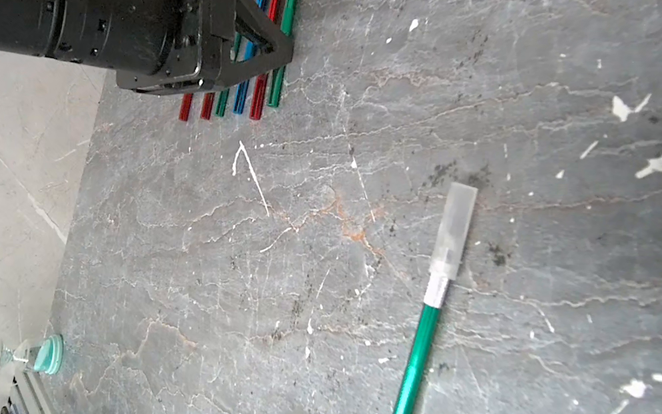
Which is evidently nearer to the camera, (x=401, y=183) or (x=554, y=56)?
(x=554, y=56)

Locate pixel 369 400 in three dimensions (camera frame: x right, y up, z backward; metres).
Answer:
(0.019, -0.093, -0.236)

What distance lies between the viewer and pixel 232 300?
325mm

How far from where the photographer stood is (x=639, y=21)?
18.3cm

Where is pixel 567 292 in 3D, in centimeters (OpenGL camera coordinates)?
(9.2, -3.1, -18.5)

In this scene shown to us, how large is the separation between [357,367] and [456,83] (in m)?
0.148

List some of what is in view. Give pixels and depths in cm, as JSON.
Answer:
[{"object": "green knife", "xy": [409, 374], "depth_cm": 21.7}]

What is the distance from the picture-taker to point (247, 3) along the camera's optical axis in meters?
0.253

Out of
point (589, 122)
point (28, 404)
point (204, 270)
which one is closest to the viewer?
point (589, 122)

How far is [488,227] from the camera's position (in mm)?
209

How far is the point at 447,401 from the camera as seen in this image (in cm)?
20.9

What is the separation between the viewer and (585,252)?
0.600 feet

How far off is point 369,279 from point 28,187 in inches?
22.85

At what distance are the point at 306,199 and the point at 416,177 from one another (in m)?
0.080

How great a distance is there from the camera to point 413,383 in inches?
8.49

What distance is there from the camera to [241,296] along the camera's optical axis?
0.318 meters

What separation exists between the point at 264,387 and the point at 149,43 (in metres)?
0.204

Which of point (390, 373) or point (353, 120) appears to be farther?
point (353, 120)
